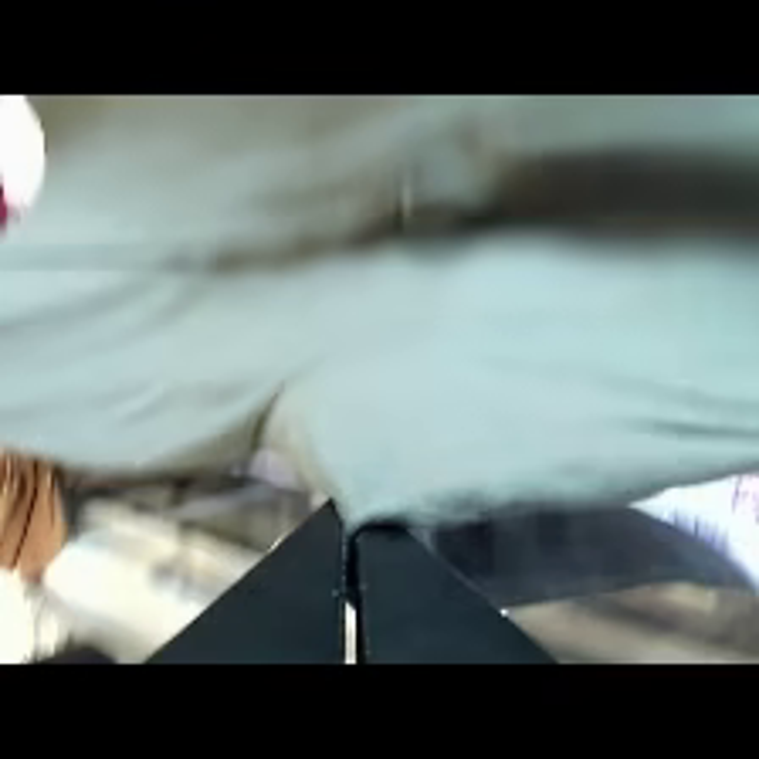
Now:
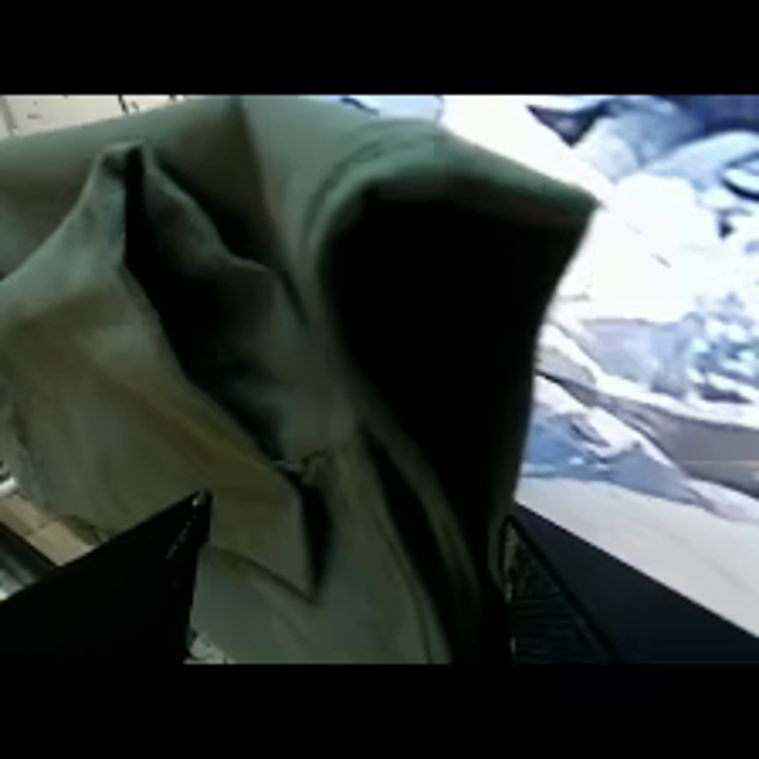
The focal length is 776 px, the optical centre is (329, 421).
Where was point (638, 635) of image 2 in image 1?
on the gripper
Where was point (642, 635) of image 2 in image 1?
on the gripper
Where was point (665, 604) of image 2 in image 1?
on the gripper
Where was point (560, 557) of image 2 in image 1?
on the gripper
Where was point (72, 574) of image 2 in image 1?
on the gripper
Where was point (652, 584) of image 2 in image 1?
on the gripper
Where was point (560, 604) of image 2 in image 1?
on the gripper
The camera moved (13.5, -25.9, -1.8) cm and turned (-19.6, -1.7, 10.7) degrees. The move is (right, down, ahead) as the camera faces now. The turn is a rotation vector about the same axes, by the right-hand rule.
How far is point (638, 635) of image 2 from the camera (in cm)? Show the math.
In image 1: it moves with the camera, so can't triangulate
Estimated depth: about 10.6 cm
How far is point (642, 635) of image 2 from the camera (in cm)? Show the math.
In image 1: it moves with the camera, so can't triangulate
Estimated depth: about 10.6 cm
